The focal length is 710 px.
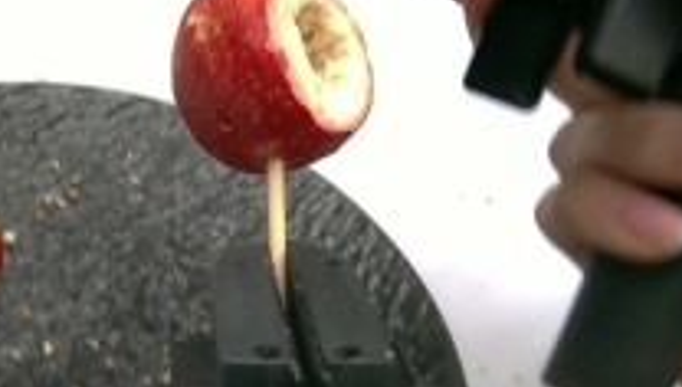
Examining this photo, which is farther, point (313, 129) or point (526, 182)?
point (526, 182)

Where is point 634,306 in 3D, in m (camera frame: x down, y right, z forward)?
(0.023, 0.057, 0.152)

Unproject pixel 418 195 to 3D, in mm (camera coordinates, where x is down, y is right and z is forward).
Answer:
(1, 33, 331)

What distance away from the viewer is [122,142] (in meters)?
0.25

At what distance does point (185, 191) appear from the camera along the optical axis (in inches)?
9.74

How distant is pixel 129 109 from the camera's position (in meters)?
0.26

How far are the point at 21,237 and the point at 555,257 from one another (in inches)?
9.06

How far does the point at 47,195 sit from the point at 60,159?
17 mm

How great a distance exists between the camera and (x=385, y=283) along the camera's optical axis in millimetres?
241

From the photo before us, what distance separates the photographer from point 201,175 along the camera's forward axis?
0.834 ft

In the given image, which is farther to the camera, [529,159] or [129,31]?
[529,159]

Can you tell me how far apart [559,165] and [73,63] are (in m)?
0.22

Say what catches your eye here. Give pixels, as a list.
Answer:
- thin wooden skewer (273, 204)

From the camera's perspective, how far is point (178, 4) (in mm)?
388

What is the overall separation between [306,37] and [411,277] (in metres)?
0.16

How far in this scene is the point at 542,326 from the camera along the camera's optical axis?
291mm

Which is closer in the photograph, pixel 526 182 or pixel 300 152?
pixel 300 152

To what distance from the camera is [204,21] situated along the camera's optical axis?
8.7 cm
